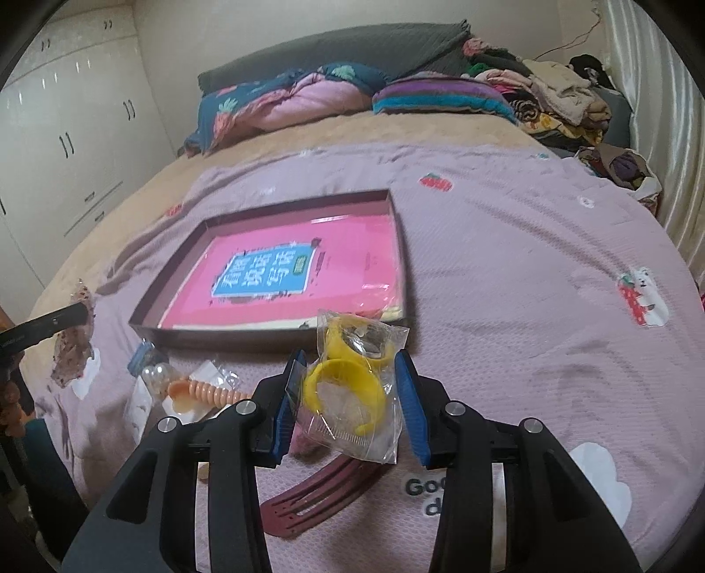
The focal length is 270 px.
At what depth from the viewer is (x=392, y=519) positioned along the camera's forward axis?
0.405ft

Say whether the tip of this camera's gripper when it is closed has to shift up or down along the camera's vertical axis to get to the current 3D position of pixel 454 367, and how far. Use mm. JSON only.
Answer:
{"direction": "down", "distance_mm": 23}

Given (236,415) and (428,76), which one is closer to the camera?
(236,415)

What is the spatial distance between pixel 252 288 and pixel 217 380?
0.384ft

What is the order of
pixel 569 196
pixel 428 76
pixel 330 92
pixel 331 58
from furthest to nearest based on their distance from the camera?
pixel 331 58 > pixel 330 92 > pixel 428 76 > pixel 569 196

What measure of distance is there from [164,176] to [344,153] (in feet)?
3.70

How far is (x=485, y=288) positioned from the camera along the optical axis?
0.24 metres

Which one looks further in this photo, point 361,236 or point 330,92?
point 330,92

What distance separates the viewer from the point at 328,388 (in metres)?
0.11

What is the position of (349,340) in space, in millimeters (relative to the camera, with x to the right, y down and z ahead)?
(0, 24, 129)

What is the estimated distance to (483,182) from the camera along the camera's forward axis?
38.9cm

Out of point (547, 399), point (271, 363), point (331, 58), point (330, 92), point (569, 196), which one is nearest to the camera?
point (547, 399)

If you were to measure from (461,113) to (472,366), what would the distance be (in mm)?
1110

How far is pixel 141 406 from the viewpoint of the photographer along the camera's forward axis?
0.18 metres

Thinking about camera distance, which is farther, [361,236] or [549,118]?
[549,118]

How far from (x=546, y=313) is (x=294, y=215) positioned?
344mm

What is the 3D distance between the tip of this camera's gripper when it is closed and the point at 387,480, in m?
0.09

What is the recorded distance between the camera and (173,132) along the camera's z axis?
200.7cm

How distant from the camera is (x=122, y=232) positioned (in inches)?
24.92

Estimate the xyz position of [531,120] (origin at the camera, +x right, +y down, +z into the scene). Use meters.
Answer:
(0.995, -0.925, 1.016)

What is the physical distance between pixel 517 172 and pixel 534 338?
388 mm

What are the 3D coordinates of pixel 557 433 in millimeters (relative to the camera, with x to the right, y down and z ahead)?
(150, 104, 131)

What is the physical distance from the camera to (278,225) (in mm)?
390

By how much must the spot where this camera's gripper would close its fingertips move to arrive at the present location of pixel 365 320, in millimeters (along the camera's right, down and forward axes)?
(7, -20, 13)

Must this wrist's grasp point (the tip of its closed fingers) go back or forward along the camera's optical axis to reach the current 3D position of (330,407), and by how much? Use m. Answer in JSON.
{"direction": "back", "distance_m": 0.025}

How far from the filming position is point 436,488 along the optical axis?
0.435 feet

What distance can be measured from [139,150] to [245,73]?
1.27m
